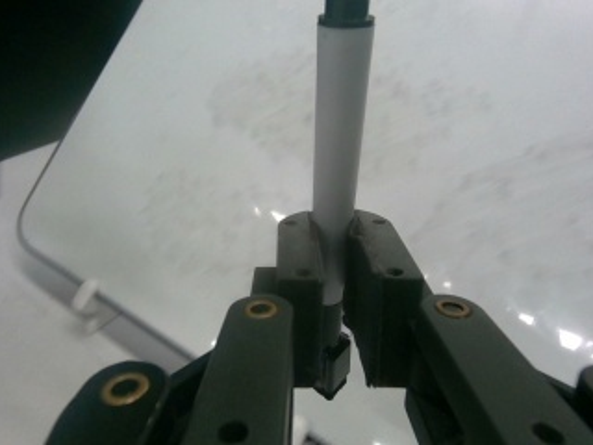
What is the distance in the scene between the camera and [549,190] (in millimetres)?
193

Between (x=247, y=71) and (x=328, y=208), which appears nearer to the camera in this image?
(x=328, y=208)

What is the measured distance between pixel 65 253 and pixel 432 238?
25.6 centimetres

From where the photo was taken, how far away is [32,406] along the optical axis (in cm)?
24.0

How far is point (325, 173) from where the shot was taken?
9.0 cm

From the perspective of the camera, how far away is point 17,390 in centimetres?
24.9

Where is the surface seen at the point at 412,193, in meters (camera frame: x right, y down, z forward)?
(0.062, -0.015, 0.217)

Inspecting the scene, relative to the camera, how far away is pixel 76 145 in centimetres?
33.0

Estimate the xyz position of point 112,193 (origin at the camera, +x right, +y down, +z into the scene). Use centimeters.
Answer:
(-13.7, -2.1, 29.8)

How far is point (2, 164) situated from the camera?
0.483 metres

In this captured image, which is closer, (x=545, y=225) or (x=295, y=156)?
(x=545, y=225)

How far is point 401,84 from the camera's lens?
24.0 cm

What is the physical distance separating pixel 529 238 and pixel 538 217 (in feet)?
0.036

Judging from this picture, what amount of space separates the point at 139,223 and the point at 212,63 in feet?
0.428

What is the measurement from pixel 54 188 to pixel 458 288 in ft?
1.009

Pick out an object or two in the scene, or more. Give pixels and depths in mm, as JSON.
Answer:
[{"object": "marker", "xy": [340, 139], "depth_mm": 85}]

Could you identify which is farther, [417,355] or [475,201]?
[475,201]

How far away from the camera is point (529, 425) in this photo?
0.157 ft
